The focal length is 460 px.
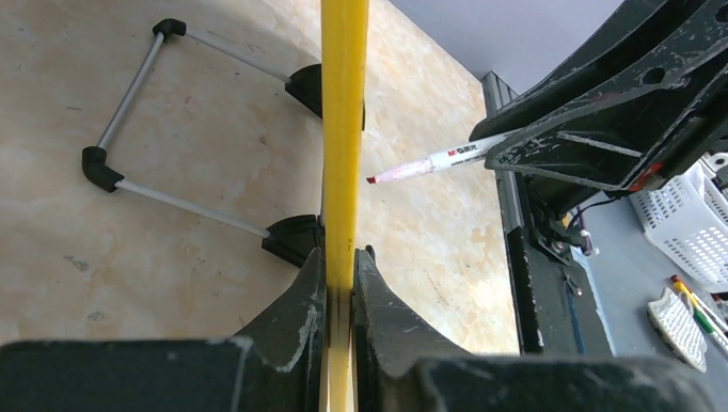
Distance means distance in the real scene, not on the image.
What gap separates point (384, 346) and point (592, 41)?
217 millimetres

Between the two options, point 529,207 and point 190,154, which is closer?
point 190,154

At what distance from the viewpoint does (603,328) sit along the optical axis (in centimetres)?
50.0

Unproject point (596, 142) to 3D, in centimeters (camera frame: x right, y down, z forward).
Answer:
(11.4, -3.1, 23.1)

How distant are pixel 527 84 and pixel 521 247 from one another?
441mm

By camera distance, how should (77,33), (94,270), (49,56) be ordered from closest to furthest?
(94,270) → (49,56) → (77,33)

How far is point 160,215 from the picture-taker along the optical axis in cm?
23.7

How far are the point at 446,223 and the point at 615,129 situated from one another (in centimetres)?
20.3

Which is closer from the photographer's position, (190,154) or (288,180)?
(190,154)

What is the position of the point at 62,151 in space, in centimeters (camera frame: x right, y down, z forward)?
(-15.0, -2.7, 22.0)

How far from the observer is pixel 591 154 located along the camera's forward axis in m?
0.245

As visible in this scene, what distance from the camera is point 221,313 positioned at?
230mm

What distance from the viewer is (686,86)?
0.213m

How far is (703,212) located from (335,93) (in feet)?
3.045

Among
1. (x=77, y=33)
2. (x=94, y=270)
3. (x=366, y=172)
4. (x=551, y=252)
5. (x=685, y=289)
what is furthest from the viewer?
(x=685, y=289)

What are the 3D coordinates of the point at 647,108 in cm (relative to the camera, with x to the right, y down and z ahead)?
(13.8, -4.8, 23.0)

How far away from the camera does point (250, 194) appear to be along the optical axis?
0.286 m

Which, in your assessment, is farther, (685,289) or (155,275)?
(685,289)

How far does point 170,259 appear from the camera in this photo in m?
0.227

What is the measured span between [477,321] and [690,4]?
0.247 meters

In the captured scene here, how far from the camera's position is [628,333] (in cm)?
54.6

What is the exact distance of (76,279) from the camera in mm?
193

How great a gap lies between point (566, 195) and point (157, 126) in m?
0.461
